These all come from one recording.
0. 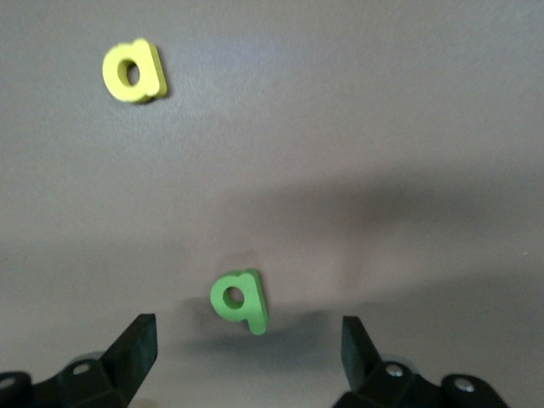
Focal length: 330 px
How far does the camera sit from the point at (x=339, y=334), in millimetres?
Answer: 166 millimeters.
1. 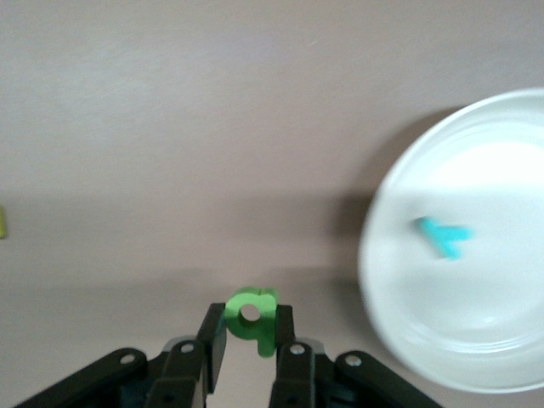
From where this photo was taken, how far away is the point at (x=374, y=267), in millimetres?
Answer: 213 millimeters.
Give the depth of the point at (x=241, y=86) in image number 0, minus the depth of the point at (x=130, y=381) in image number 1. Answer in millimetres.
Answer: 47 millimeters.
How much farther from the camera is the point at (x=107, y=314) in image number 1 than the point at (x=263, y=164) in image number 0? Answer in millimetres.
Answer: 76 millimeters.
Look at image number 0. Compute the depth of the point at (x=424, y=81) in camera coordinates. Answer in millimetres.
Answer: 142 millimeters.
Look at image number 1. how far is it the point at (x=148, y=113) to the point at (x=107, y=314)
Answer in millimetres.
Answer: 143 millimeters.
